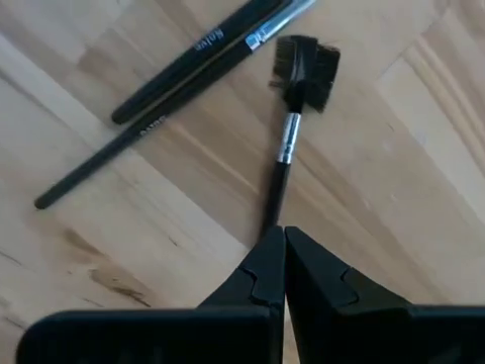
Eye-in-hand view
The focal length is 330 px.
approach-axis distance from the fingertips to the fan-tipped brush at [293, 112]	4 cm
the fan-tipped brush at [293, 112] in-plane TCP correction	0 cm to the right, 4 cm up
